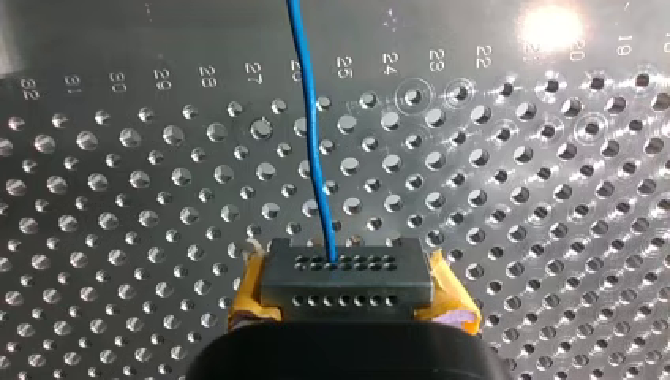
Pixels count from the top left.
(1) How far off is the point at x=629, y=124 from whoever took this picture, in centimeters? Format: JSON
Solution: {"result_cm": 21.7}
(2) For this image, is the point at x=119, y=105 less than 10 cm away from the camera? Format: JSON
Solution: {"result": false}
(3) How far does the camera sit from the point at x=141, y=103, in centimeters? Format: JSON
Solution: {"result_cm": 21.4}
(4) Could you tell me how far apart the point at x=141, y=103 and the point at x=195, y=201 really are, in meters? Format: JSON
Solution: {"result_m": 0.051}
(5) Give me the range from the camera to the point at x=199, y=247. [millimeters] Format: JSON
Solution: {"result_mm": 241}
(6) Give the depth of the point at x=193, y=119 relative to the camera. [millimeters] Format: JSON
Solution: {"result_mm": 217}
